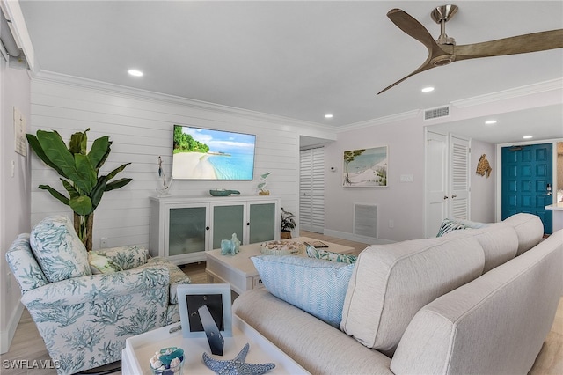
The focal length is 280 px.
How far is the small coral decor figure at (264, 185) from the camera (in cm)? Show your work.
Edges: (264, 173), (263, 195)
Physical span: about 37.2 cm
Span in pixels = sqrt((264 - 263)^2 + (195 - 173)^2) = 22 px
Distance = focal length * physical span / span in pixels = 280 * 37.2 / 22 = 473.5 cm
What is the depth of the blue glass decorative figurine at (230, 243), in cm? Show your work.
Edges: (233, 233), (233, 255)
Physical span: about 21.1 cm
Span in pixels = 255 - 233 = 22 px
Distance = focal length * physical span / span in pixels = 280 * 21.1 / 22 = 268.5 cm
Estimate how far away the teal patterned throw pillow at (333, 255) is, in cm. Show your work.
Edges: (305, 250), (355, 261)
Physical span: about 24.1 cm
Span in pixels = sqrt((355 - 305)^2 + (261 - 250)^2) = 51 px
Distance = focal length * physical span / span in pixels = 280 * 24.1 / 51 = 132.3 cm
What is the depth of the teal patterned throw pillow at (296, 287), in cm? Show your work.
Edges: (251, 259), (348, 283)
Physical span: about 38.8 cm
Span in pixels = sqrt((348 - 251)^2 + (283 - 259)^2) = 100 px
Distance = focal length * physical span / span in pixels = 280 * 38.8 / 100 = 108.6 cm
